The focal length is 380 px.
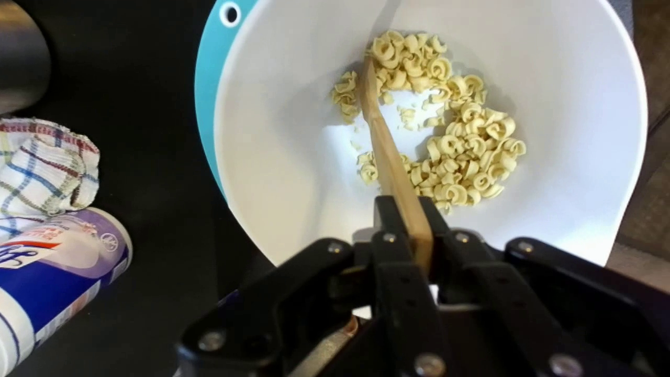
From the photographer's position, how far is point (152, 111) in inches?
17.53

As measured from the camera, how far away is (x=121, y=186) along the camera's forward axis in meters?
0.481

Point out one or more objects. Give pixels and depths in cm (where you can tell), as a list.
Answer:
- checked cloth (50, 170): 46.8 cm
- wooden spoon (390, 152)

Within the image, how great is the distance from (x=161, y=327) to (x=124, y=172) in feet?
0.768

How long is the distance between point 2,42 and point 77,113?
9.5 centimetres

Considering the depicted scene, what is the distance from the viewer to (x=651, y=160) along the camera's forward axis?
1.141 metres

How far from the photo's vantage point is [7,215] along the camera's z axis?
483 millimetres

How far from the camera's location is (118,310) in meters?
0.550

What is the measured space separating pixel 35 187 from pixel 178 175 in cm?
17.6

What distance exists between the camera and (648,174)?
1.156 meters

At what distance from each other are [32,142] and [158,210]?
16.4cm

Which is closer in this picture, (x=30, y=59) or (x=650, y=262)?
(x=30, y=59)

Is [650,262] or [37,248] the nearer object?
[37,248]

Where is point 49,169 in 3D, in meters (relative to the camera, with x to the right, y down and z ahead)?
(-0.350, -0.024, 0.468)

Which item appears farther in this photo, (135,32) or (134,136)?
(134,136)

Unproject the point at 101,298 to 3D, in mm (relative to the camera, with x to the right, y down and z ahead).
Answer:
(-336, 155, 546)

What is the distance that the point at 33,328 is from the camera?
14.27 inches

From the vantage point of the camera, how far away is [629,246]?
1239 mm
